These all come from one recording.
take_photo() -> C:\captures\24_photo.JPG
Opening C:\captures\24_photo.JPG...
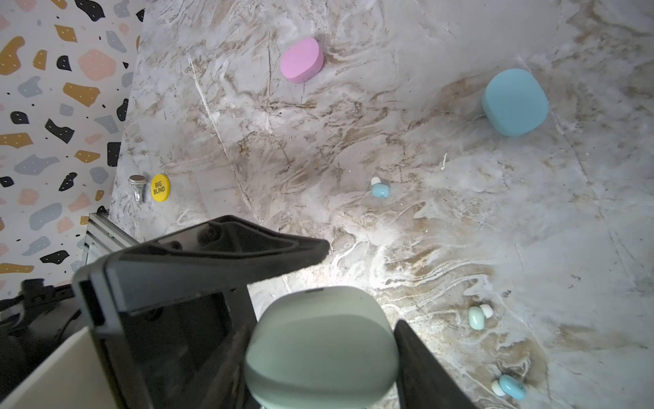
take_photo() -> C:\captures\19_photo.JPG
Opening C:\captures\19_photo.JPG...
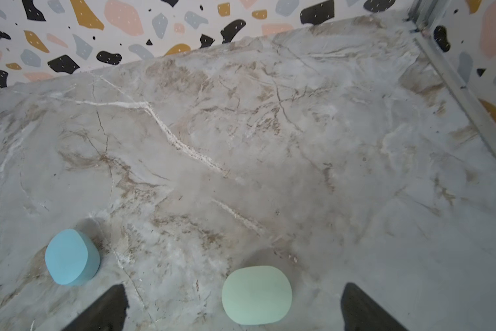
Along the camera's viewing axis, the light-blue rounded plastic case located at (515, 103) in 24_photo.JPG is 8.5 in out.
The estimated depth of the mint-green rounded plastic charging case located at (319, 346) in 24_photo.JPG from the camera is 3.2 in.
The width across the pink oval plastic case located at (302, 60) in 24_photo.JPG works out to 2.4 in.
